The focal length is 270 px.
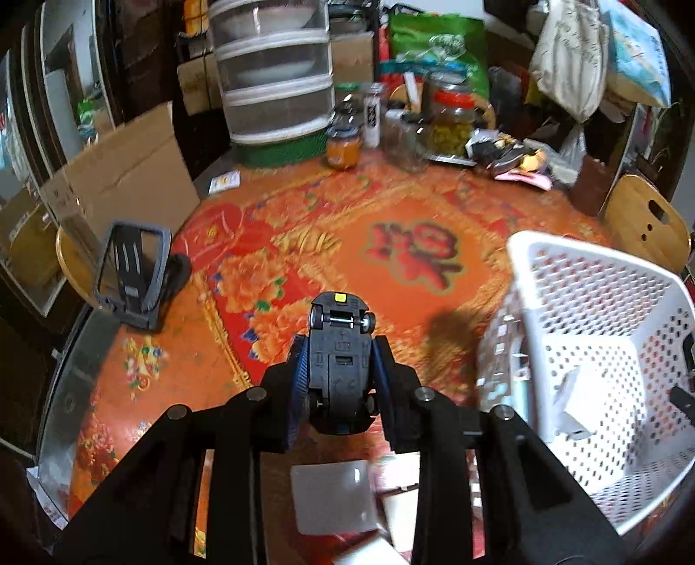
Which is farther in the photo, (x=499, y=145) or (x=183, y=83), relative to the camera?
(x=183, y=83)

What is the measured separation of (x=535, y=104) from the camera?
676 mm

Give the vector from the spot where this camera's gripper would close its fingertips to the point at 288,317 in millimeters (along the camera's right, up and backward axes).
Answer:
(-53, -11, -144)

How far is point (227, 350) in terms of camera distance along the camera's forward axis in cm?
25.0

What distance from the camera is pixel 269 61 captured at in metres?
0.373

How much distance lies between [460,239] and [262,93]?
0.433m

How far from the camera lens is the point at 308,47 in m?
0.376

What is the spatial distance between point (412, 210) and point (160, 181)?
0.396m

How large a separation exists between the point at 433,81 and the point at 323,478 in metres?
0.642

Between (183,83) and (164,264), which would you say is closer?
(164,264)

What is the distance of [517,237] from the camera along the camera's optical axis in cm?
15.2

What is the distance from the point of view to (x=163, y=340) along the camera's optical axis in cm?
25.5

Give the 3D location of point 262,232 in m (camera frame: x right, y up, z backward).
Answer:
(-0.111, 0.059, -0.371)

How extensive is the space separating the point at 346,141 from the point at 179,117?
2.799 ft

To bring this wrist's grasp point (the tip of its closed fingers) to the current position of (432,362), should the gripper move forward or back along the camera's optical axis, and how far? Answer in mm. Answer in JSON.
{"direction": "forward", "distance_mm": 101}

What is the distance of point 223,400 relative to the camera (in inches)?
8.40

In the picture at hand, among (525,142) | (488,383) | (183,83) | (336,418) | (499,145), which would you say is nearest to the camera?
(336,418)

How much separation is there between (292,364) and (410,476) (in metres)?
0.165

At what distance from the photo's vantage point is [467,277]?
0.974 ft

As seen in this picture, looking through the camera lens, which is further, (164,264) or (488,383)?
(164,264)

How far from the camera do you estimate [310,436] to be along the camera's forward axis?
0.193 metres

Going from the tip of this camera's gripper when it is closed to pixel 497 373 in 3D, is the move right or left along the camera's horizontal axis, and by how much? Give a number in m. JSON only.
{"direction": "right", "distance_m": 0.114}

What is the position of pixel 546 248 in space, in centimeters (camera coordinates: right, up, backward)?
(15.5, 1.9, -15.5)

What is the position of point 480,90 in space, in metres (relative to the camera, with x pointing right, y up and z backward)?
(0.543, 0.705, -0.740)

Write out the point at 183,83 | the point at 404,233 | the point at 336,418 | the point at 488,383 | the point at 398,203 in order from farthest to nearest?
the point at 183,83 > the point at 398,203 > the point at 404,233 > the point at 488,383 > the point at 336,418

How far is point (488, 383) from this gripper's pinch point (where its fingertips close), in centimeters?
13.6

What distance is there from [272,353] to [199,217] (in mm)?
301
